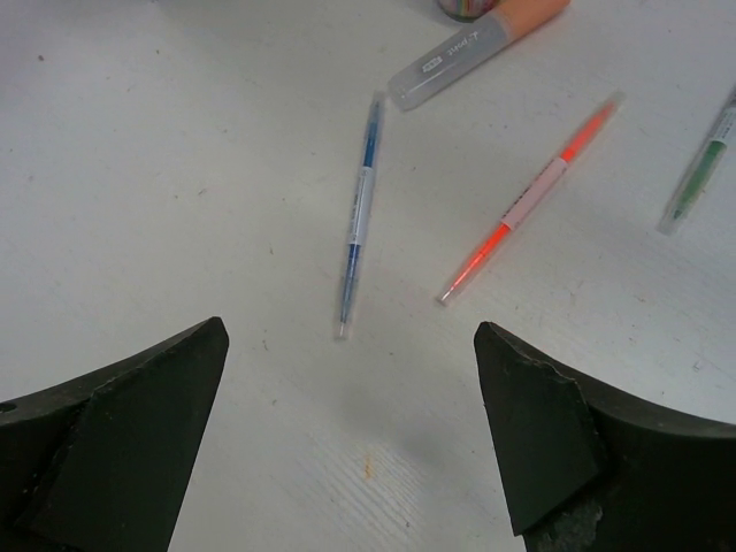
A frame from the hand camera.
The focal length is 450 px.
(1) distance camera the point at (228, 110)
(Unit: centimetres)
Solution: 31
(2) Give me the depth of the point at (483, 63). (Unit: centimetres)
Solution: 28
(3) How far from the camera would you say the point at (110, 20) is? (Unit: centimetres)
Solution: 35
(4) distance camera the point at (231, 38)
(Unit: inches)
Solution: 13
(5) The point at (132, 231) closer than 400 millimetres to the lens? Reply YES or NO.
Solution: YES.
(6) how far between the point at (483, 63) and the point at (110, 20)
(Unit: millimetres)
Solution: 290
